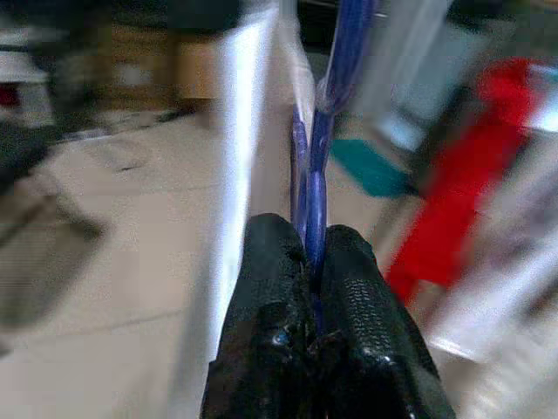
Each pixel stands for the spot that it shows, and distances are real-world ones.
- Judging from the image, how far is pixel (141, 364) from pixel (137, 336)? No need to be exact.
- Close to 7 centimeters.
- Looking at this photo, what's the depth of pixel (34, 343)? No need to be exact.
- 82 centimeters or so.
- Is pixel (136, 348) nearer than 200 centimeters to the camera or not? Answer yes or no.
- yes
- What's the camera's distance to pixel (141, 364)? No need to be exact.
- Estimated at 81 centimeters.
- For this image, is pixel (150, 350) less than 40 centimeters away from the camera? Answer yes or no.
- no
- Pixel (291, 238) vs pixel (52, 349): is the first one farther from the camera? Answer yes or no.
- no
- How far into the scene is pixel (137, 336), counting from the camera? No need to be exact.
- It's about 85 centimeters away.
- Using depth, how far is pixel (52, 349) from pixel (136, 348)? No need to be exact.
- Around 19 centimeters.
